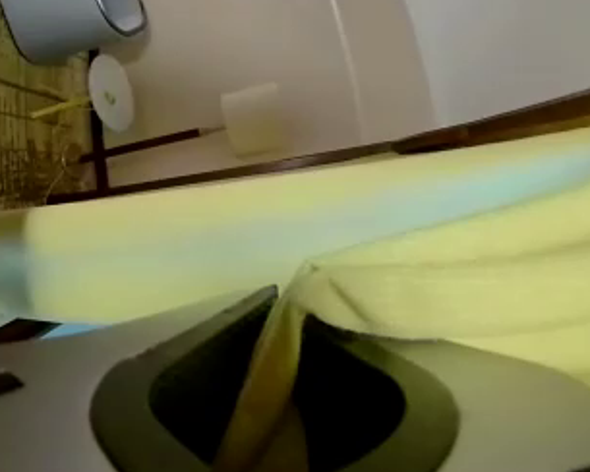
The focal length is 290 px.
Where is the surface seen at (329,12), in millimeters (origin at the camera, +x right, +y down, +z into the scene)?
(299, -1737, 1831)

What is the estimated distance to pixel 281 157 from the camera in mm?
2057

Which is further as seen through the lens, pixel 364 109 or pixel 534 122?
pixel 364 109

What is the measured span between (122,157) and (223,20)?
1.37 m

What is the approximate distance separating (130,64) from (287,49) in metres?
1.31

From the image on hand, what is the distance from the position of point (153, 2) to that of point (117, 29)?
0.82m

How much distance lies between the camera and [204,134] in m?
1.85

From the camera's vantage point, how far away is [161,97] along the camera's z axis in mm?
1930

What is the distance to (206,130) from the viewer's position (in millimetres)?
1831

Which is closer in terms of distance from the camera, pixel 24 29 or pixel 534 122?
pixel 534 122

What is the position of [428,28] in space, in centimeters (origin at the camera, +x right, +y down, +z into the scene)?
(105.2, -149.7, 169.9)

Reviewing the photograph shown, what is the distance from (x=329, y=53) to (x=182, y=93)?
3.952ft

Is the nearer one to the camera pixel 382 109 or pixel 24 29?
pixel 24 29

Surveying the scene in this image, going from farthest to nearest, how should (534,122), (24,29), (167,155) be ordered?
1. (167,155)
2. (24,29)
3. (534,122)

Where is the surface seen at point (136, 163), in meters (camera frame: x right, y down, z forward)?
(-1.234, -0.504, 2.031)

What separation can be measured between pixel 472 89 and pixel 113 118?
7.510 ft

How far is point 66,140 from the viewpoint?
1.69 m

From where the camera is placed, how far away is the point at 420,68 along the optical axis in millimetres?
1959

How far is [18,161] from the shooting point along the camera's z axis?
4.190 feet

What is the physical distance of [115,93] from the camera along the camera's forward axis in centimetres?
149.1

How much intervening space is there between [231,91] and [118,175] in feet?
3.65

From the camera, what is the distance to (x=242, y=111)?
1.65 metres

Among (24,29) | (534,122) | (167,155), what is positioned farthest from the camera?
(167,155)
